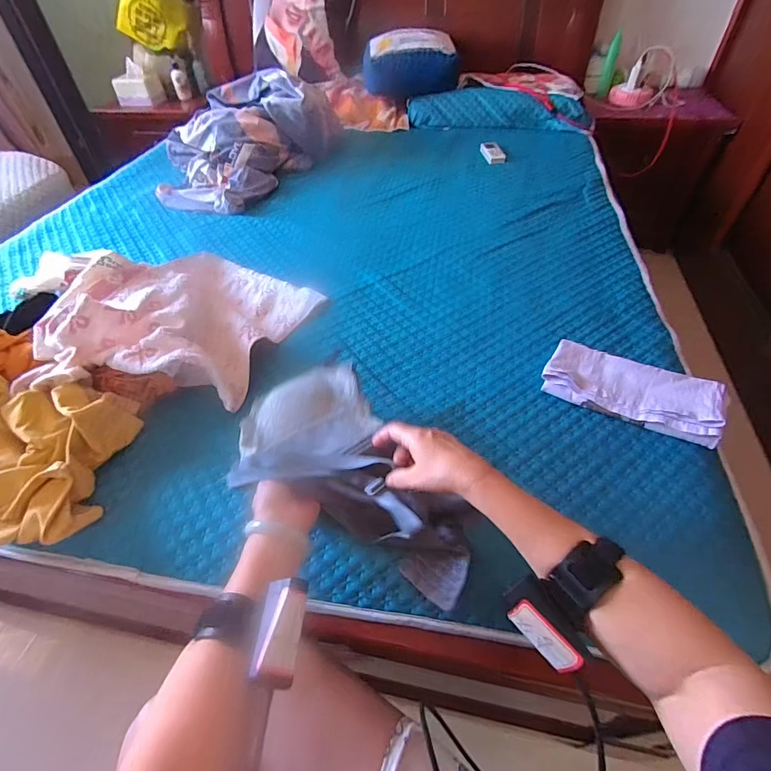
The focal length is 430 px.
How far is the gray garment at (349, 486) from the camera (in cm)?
49.3
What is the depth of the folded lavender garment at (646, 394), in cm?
63.1
